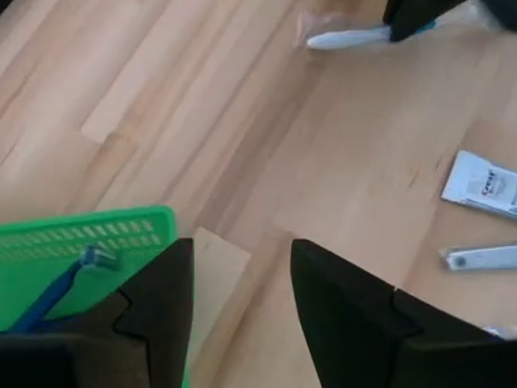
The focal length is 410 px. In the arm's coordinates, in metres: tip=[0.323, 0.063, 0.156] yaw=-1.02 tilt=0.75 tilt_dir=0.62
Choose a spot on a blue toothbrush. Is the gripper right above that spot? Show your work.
Blue toothbrush: at (59, 293)
Going straight down, the gripper lands at: (243, 317)
Error right in the image: about -0.112 m
Error up in the image: about 0.013 m
Image right, in the arm's axes = (cos(yaw), sin(yaw)) = (cos(-1.02), sin(-1.02)) = (0.523, -0.852)
Image up, in the arm's axes = (-sin(yaw), cos(yaw)) = (0.852, 0.523)
Move = error right * image right + error up * image up = -0.112 * (0.523, -0.852) + 0.013 * (0.852, 0.523) = (-0.048, 0.102) m
New position = tip + move = (0.323, 0.063) + (-0.048, 0.102) = (0.275, 0.165) m
Distance to move = sqrt((-0.048)^2 + 0.102^2) = 0.113 m
Lined up (within 0.02 m)? 0.113 >= 0.02, so no
